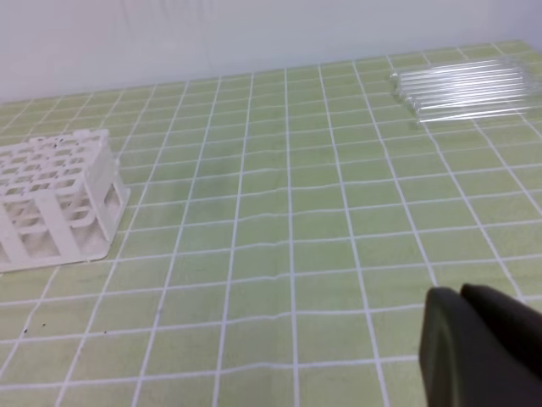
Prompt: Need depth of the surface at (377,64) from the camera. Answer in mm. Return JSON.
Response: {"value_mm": 698}

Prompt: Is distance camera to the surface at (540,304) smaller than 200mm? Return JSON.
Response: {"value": false}

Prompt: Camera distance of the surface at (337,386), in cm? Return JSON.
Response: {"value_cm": 29.2}

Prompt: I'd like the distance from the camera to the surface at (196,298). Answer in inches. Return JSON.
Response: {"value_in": 14.5}

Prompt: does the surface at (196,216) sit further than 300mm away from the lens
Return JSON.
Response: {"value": true}

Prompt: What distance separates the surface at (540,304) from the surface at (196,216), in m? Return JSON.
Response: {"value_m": 0.273}

